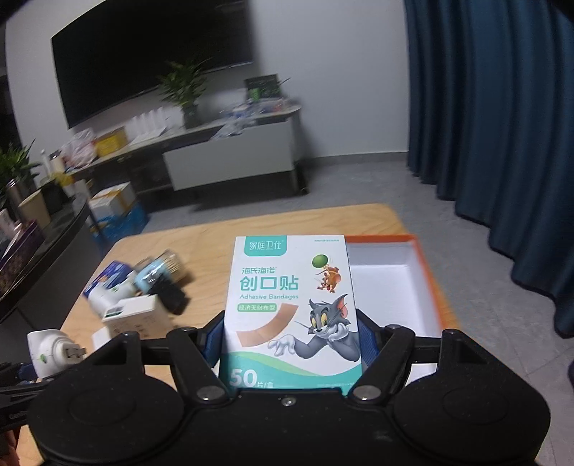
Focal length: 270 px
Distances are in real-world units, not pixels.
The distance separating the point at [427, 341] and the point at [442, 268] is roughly 35.4 in.
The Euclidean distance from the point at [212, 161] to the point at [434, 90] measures 46.0 in.
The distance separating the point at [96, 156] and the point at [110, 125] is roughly 10.7 in.
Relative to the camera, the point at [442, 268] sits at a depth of 33.0 in.
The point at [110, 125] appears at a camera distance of 53.5 in.
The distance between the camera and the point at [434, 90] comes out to 39.9 in.
